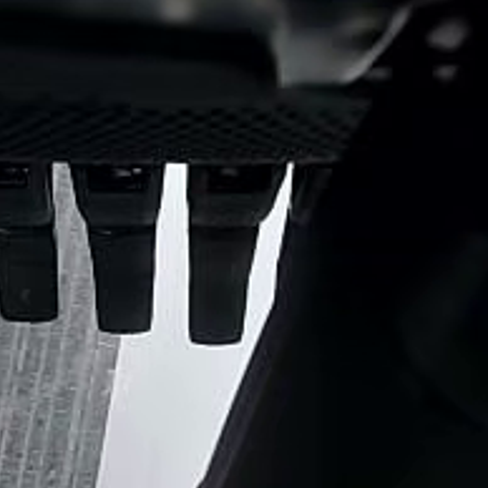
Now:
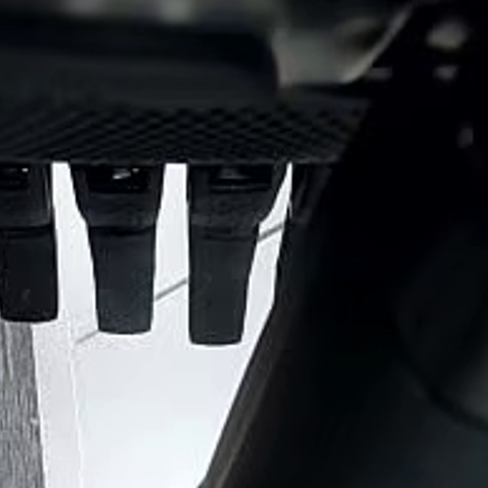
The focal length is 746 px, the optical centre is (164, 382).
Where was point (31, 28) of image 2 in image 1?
on the gripper
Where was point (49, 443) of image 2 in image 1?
out of view
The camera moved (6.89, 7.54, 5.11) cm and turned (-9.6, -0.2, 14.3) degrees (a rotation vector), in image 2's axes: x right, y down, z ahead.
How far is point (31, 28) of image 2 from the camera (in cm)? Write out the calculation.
In image 1: it moves with the camera, so can't triangulate
Depth by eye ≈ 5.1 cm
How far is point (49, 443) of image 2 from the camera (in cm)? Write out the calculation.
In image 1: out of view, so can't triangulate
Depth by eye ≈ 62.3 cm
